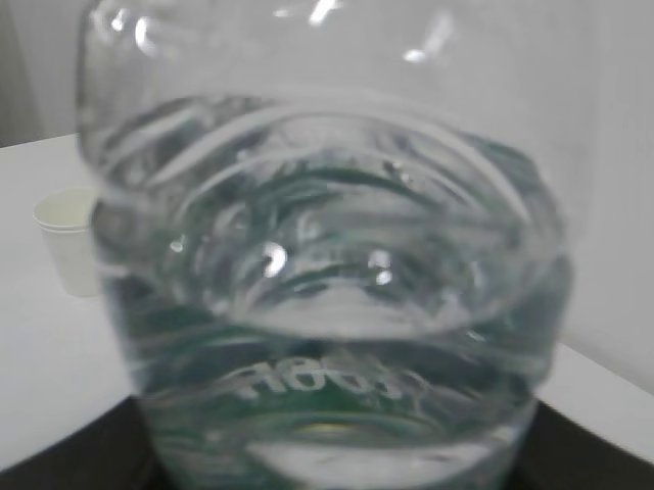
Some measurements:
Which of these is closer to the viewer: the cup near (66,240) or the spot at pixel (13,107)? the cup near (66,240)
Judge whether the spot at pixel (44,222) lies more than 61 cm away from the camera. nope
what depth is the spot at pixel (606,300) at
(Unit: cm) 45.9 cm
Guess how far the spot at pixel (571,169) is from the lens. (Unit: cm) 43.1 cm
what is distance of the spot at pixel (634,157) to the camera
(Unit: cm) 39.7 cm
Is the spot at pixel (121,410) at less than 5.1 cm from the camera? nope
